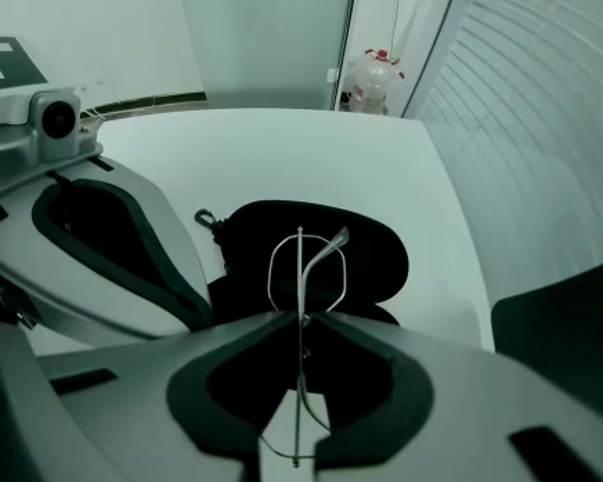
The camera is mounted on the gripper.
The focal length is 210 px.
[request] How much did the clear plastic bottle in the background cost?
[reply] The photo can't show its price.
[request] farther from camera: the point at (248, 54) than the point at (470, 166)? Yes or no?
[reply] yes
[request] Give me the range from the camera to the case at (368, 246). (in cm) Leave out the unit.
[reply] 17.7
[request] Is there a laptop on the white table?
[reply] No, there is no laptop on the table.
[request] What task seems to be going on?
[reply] The gripper seems to be handling a pair of glasses near a black case, perhaps to put them in or take them out.
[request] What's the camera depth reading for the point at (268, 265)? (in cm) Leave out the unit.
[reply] 17.4
